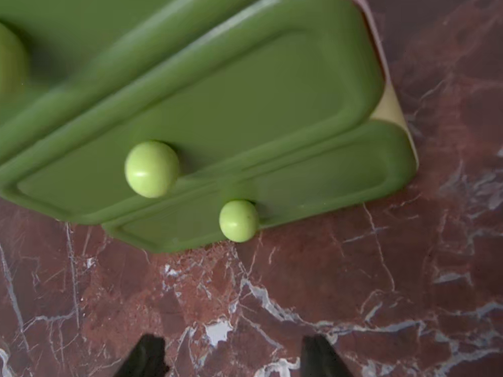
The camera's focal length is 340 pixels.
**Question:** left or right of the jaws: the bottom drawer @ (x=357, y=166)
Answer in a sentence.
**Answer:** The bottom drawer @ (x=357, y=166) is positioned to the gripper's right.

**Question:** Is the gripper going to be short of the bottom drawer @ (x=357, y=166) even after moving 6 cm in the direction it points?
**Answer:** Yes

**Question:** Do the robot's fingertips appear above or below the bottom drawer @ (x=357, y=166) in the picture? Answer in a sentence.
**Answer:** The robot's fingertips appear below the bottom drawer @ (x=357, y=166) in the picture.

